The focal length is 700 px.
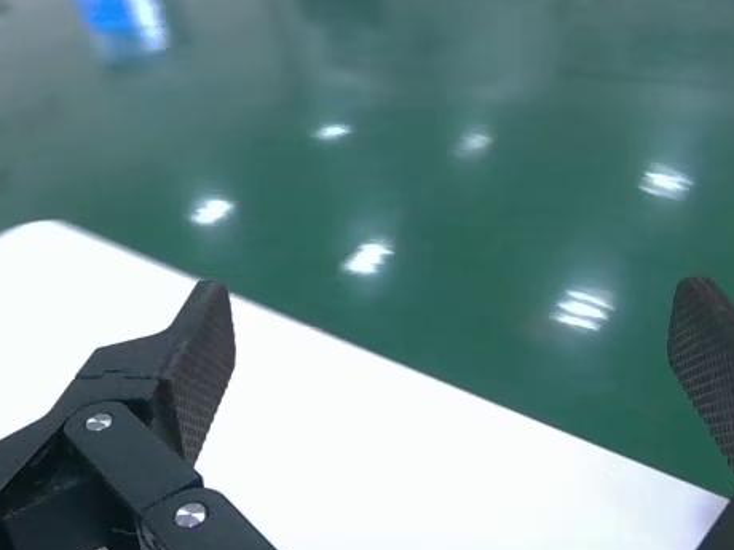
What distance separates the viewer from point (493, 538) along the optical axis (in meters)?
0.44

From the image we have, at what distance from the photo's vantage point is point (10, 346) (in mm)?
712

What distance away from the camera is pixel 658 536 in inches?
16.50

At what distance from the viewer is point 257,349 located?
2.057 feet

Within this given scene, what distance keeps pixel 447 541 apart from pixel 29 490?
0.39m

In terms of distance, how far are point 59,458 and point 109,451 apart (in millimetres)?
13

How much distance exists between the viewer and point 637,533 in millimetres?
423

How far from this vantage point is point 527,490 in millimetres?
464

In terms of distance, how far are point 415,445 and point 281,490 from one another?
0.331 feet

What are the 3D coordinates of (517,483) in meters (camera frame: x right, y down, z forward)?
(0.103, 0.142, 0.470)

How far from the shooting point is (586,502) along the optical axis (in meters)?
0.45

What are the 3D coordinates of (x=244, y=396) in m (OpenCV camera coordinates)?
(-0.099, 0.100, 0.585)

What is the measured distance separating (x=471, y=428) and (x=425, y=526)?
0.280ft

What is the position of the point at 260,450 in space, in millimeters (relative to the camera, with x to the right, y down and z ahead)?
(-79, 132, 536)

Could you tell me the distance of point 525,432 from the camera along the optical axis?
0.50 meters

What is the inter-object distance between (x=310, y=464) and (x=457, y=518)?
0.12m

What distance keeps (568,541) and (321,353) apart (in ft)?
0.85

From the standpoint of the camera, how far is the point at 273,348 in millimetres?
623
